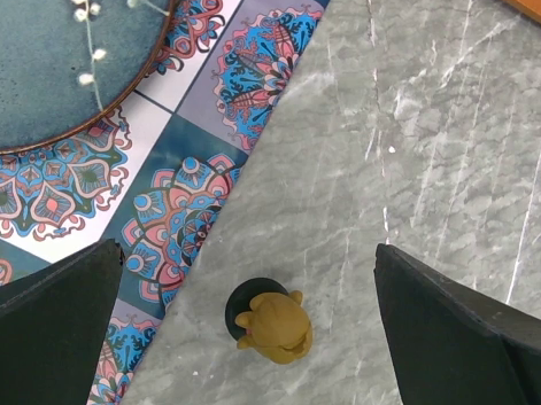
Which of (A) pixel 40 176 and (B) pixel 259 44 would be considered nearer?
(A) pixel 40 176

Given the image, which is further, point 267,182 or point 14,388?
point 267,182

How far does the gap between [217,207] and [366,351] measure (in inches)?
6.14

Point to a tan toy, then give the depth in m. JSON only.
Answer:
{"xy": [273, 324], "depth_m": 0.256}

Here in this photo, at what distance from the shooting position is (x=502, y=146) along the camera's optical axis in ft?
1.20

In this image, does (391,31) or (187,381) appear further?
(391,31)

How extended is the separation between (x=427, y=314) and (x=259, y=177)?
8.37 inches

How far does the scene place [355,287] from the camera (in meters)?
0.33

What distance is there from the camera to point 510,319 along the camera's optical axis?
0.277 feet

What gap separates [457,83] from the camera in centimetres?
35.2

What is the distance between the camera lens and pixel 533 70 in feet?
1.23

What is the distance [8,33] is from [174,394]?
23.8 centimetres

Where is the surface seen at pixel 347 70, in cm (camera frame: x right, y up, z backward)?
(5.5, 9.5, -32.3)

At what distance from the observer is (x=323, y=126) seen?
318 mm

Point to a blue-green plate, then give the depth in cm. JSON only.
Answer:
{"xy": [15, 24], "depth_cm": 24.8}

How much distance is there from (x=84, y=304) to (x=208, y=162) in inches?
7.02

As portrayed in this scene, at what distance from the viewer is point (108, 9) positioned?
0.26 metres

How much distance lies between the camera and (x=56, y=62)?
0.829ft

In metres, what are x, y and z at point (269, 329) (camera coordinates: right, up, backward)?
(-0.001, -0.072, -0.255)
